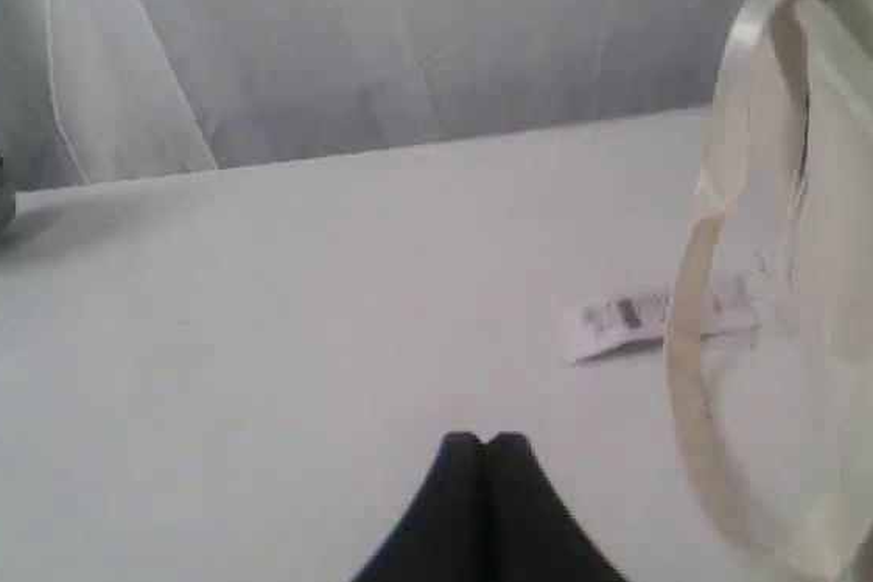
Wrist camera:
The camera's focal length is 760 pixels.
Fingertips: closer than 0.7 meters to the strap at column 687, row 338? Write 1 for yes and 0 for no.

1

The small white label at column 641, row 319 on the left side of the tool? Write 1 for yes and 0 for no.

0

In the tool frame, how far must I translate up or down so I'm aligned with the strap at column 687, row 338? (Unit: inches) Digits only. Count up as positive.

-3.8

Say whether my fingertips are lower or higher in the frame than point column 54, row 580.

higher

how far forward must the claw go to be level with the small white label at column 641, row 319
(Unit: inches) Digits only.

11.4

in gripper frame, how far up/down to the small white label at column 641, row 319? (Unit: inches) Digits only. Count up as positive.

-3.7

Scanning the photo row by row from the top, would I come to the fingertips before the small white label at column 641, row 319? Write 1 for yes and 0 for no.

0

